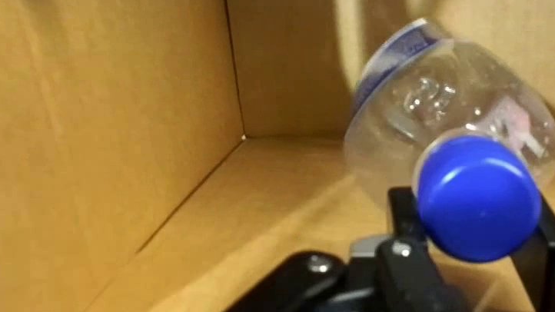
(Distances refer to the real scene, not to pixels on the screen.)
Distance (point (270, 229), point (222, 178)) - 8.0cm
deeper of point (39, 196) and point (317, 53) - point (317, 53)
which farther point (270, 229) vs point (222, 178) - point (222, 178)
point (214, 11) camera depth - 33.8cm
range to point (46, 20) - 17.6cm
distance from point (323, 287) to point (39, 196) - 9.1cm
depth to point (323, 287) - 11.1cm
